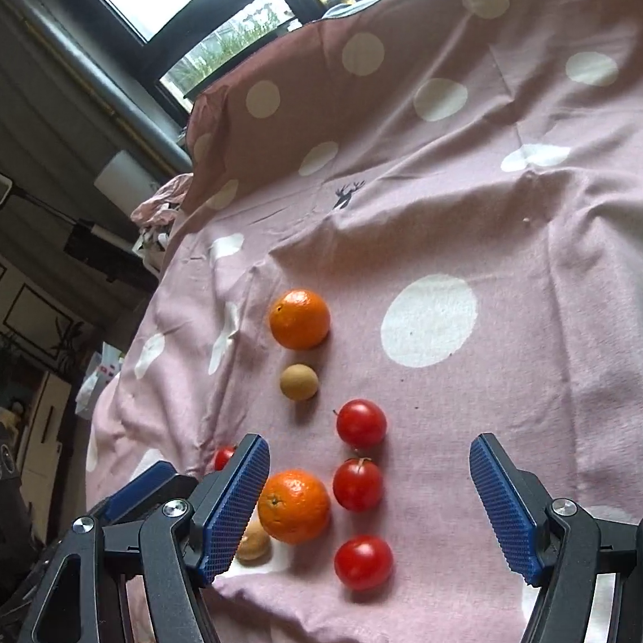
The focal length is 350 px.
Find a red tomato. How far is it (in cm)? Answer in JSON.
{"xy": [363, 563], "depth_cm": 14.4}
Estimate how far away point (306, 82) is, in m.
0.42
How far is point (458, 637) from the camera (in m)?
0.10
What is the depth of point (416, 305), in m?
0.24
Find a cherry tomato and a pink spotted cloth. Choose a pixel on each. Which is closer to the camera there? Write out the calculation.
Cherry tomato: at (357, 479), depth: about 17.2 cm
Pink spotted cloth: at (476, 160), depth: about 28.5 cm
Comparison: 17.2 < 28.5
Closer: cherry tomato
